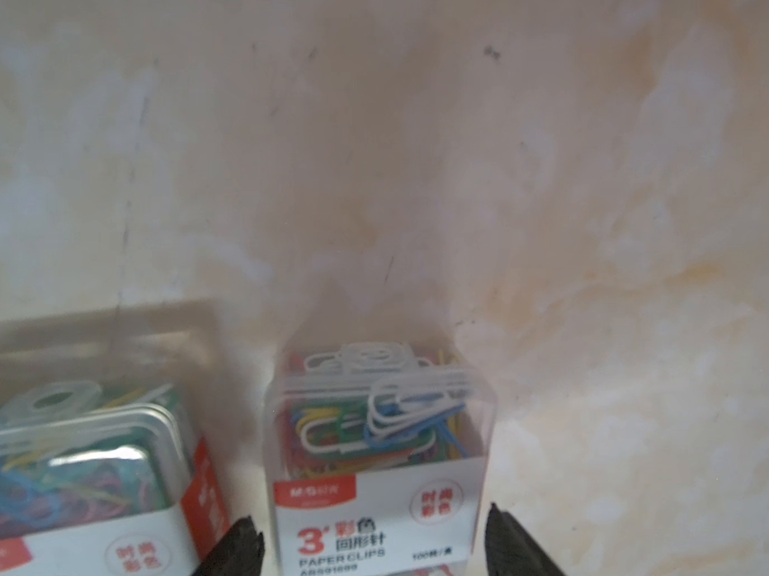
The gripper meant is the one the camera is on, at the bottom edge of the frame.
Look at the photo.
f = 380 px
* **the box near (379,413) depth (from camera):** 0.08 metres
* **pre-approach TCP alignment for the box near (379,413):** 0.00 metres right, then 0.04 metres up
